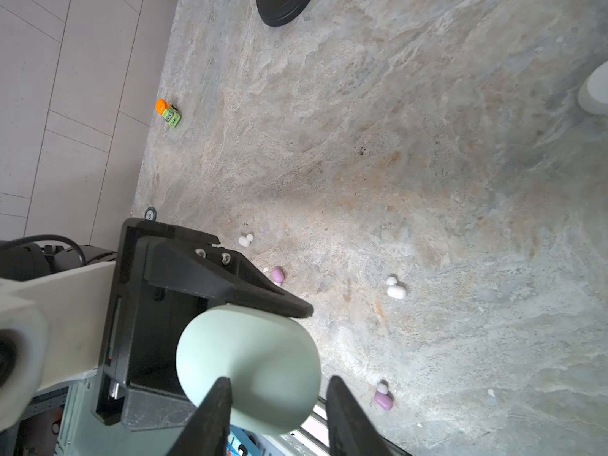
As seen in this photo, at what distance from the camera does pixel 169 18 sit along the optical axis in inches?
25.64

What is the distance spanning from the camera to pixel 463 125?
33.1cm

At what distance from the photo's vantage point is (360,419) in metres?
0.070

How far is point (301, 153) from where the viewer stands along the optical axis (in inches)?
16.32

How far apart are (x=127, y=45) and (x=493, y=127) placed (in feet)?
2.421

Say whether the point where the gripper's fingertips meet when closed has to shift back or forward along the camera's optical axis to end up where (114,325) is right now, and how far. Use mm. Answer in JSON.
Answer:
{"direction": "forward", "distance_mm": 29}

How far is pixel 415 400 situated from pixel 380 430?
0.059m

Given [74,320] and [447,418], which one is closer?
[74,320]

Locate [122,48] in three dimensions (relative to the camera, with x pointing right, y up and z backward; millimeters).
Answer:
(-423, 389, -573)

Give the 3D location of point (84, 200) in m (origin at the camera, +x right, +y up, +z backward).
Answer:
(-0.525, 0.063, -0.558)

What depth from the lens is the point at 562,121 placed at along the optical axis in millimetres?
297

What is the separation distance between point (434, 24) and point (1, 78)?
2.311ft

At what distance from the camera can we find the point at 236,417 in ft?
0.297

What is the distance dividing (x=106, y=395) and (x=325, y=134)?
378mm

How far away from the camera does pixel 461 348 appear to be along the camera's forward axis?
29.8 cm

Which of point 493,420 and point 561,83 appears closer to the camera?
point 493,420

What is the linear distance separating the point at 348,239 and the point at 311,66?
0.268 m

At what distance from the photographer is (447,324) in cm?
30.7

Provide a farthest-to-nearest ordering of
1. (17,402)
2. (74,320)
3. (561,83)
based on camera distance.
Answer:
(561,83)
(74,320)
(17,402)

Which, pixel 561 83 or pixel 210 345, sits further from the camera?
pixel 561 83

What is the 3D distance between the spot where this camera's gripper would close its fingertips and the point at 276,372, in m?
0.007

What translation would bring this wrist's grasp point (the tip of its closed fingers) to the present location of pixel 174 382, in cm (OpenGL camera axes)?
(-5.1, -1.4, -2.5)

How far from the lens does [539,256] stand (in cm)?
28.6

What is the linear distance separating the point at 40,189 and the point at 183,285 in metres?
0.635

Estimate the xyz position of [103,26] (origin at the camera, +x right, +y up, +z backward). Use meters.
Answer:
(-0.437, 0.410, -0.538)

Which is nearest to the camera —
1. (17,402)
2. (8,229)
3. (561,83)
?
(17,402)

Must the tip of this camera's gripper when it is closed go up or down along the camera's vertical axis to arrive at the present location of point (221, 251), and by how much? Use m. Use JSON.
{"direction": "up", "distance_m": 0.043}
